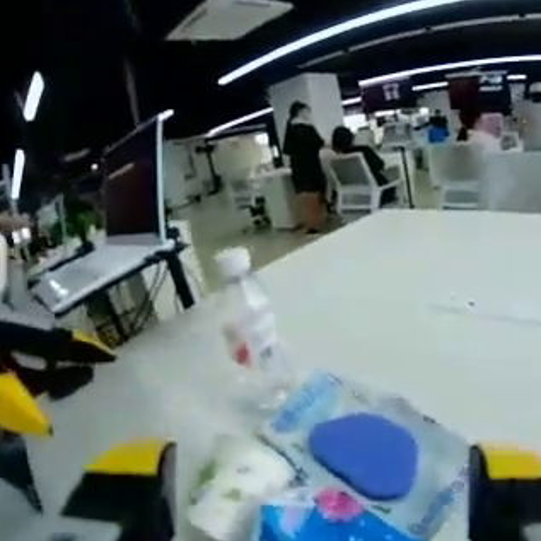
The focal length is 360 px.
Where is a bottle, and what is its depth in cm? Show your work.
Position in the image: (250, 328)
Edge pixels: (224, 337), (276, 320)
Apparent size = sqrt((276 - 224)**2 + (337 - 320)**2) = 55 px
Real size ~ 5.6 cm
Depth = focal length * real size / apparent size = 360 * 5.6 / 55 = 36.7 cm
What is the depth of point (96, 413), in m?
0.41
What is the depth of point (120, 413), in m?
0.41
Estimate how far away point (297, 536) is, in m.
0.19
